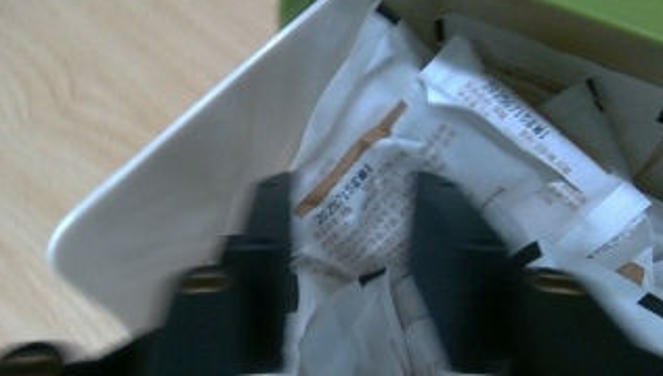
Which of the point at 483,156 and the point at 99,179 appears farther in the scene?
the point at 99,179

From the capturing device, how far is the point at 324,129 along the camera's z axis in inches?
3.99

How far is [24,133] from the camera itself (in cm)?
23.8

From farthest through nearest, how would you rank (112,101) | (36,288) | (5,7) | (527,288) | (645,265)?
(5,7)
(112,101)
(36,288)
(645,265)
(527,288)

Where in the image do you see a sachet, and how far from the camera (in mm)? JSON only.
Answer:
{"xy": [357, 215], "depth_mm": 96}

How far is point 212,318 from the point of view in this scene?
60 mm

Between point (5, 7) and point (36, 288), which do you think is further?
point (5, 7)

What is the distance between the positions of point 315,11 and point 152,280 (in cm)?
6.7

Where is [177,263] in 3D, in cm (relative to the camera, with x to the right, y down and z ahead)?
(-3.2, 1.6, 9.2)

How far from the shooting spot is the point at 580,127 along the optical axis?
0.120 metres

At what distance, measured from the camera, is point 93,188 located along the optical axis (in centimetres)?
21.7

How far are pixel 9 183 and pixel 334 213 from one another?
20.5 cm

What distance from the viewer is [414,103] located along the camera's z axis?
99mm

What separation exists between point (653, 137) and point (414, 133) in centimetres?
7.2

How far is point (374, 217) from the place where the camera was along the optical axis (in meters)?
0.097

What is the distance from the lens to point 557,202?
4.03 inches

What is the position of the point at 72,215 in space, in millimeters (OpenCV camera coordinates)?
(-47, 5, 80)

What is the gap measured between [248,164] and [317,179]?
0.015 meters
